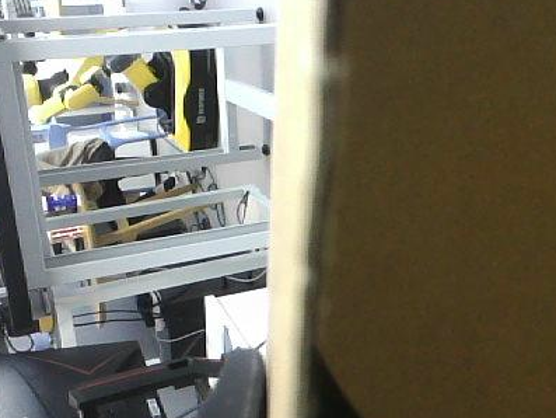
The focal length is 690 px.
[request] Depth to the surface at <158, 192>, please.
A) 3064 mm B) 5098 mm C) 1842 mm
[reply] A
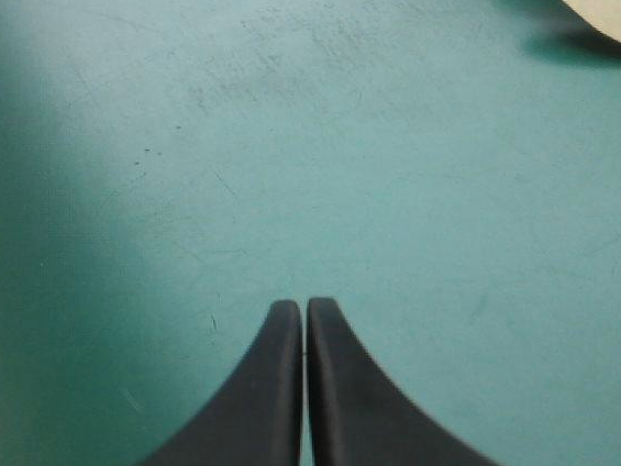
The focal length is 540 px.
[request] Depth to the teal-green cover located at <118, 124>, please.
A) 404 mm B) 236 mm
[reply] A
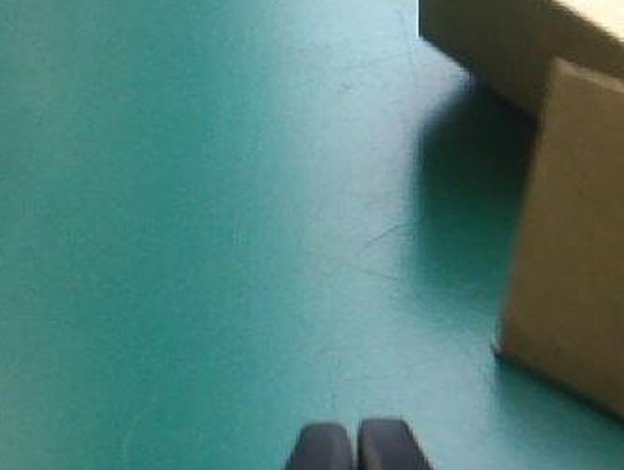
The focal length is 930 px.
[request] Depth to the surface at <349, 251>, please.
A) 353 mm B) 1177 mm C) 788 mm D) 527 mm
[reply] A
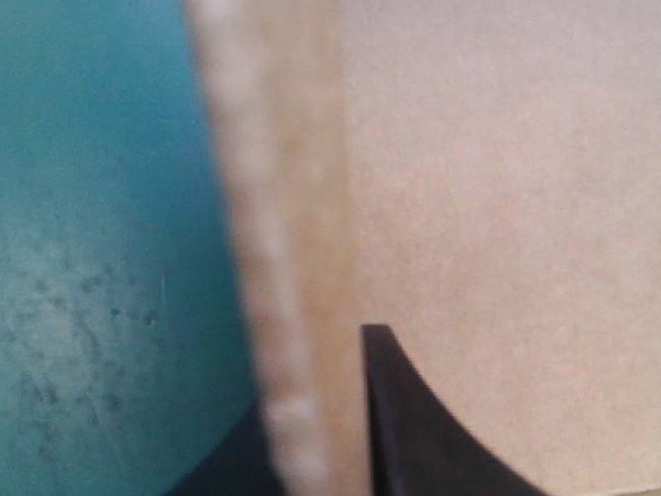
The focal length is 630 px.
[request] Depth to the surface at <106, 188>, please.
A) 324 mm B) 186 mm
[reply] B
